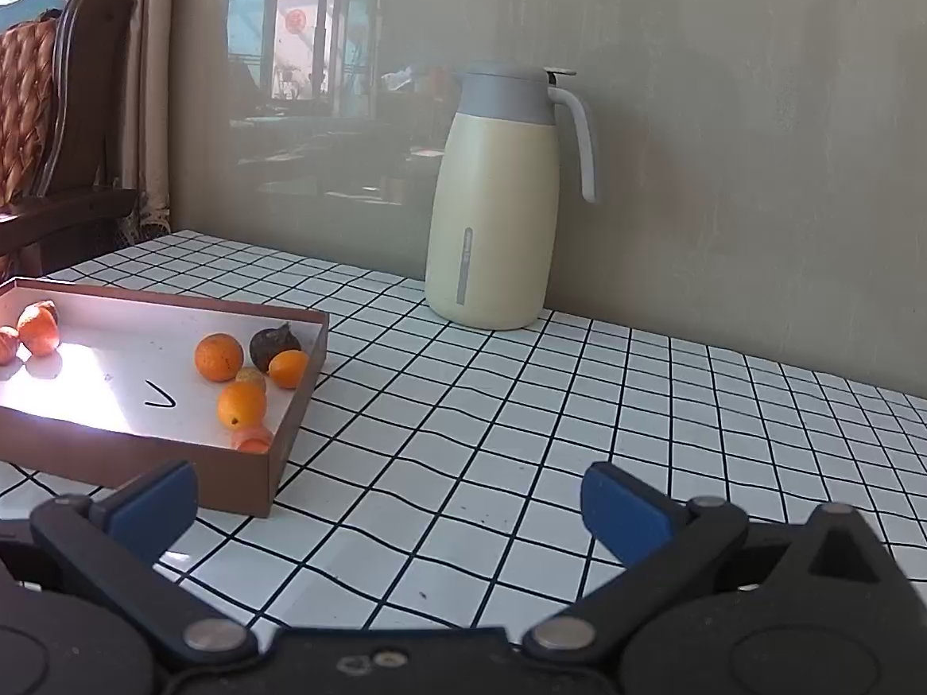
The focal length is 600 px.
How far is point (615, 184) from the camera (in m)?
0.631
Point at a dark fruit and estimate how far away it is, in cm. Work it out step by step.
Position in the image: (276, 339)
Edge pixels: (252, 359), (291, 332)
Apparent size = sqrt((291 - 252)^2 + (359 - 332)^2) = 47 px
True size: about 3.9 cm
Distance = focal length * true size / apparent size = 600 * 3.9 / 47 = 49.8 cm
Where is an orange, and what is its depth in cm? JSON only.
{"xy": [218, 357], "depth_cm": 44.8}
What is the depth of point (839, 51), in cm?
46.4
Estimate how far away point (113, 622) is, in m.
0.054
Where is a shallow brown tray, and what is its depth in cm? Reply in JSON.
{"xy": [121, 404], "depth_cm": 41.3}
